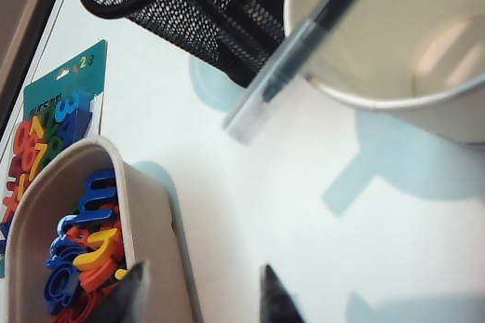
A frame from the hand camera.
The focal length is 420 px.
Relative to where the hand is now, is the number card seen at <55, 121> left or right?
Left
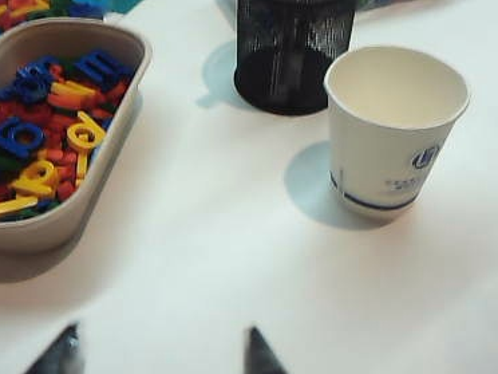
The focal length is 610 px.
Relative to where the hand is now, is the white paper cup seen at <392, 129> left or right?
Right
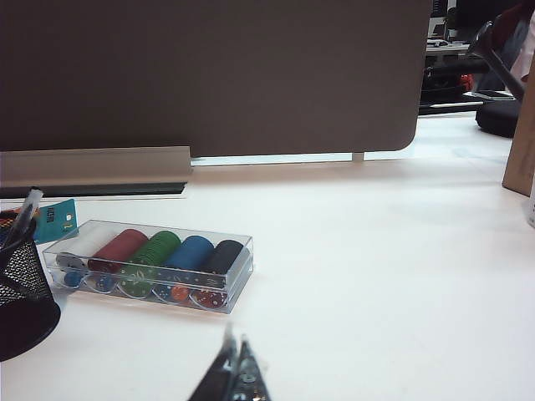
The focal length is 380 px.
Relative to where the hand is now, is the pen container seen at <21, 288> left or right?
Left
